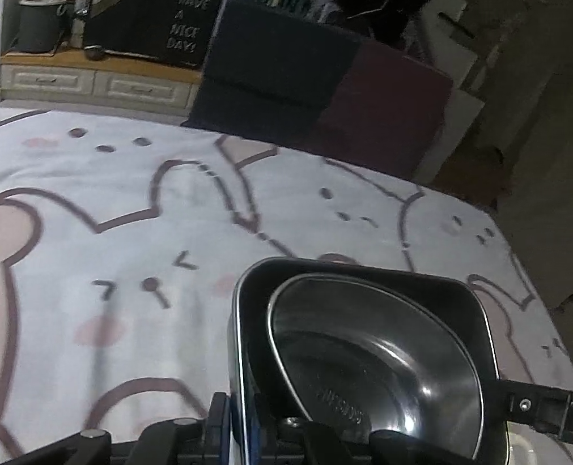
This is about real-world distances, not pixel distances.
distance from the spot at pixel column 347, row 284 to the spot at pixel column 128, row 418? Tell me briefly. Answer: Best guess: 7.6 in.
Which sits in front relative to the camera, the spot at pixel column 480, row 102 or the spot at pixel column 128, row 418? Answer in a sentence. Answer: The nearer one is the spot at pixel column 128, row 418.
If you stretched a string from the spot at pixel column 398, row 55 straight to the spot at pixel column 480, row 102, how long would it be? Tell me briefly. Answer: ~30.0 in
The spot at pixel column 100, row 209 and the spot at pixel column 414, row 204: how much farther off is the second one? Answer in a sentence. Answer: The spot at pixel column 414, row 204 sits 10.7 in further back.
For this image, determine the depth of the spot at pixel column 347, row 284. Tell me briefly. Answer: Maybe 8.0 in.
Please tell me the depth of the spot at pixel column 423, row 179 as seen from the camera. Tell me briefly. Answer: Maybe 103.7 in.
